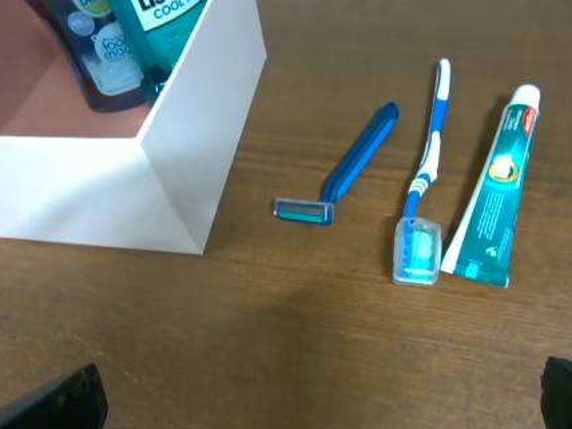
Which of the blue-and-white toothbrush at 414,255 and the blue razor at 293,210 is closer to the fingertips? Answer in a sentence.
Out of the blue razor at 293,210 and the blue-and-white toothbrush at 414,255, the TCP is closer to the blue-and-white toothbrush.
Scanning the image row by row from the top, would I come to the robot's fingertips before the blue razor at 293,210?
No.
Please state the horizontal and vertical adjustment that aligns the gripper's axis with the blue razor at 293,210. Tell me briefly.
Go 1.2 cm to the left and 2.8 cm down.
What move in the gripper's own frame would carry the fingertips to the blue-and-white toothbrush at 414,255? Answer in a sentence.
Move the gripper 5.4 cm to the right, 3.8 cm down and 13.1 cm forward.
